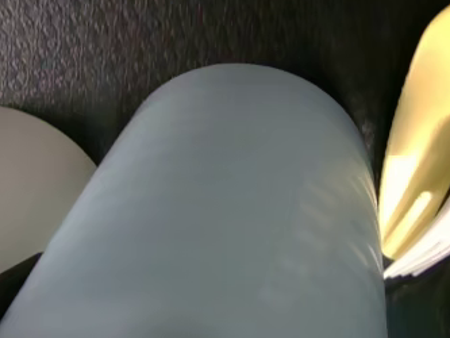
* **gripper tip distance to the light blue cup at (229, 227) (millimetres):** 24
